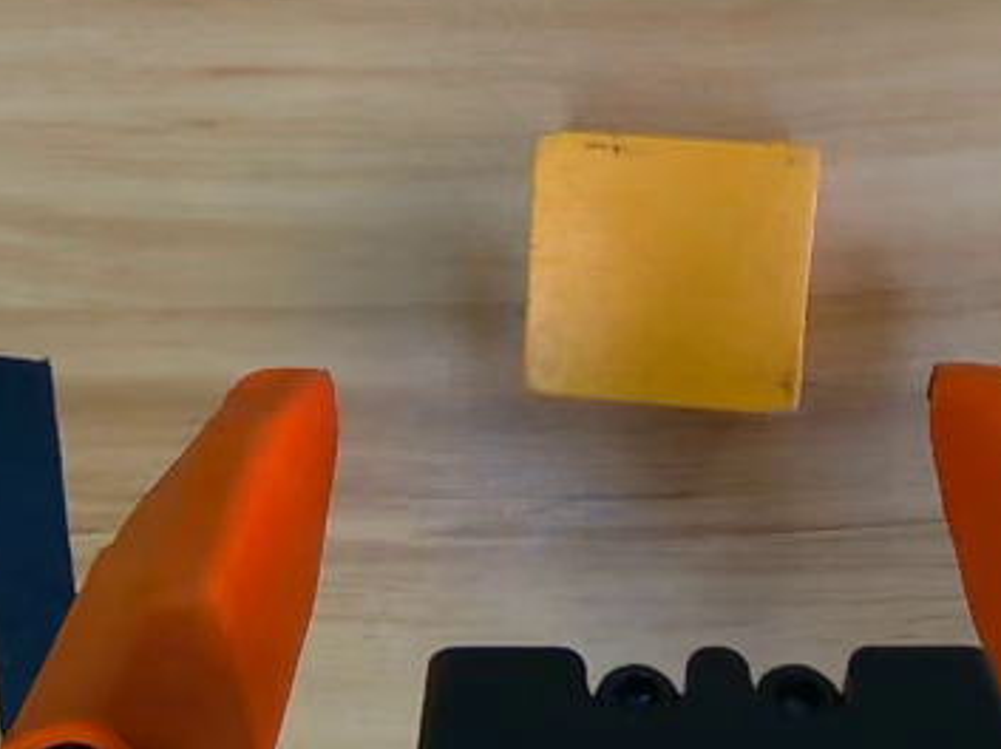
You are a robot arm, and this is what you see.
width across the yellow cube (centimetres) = 4
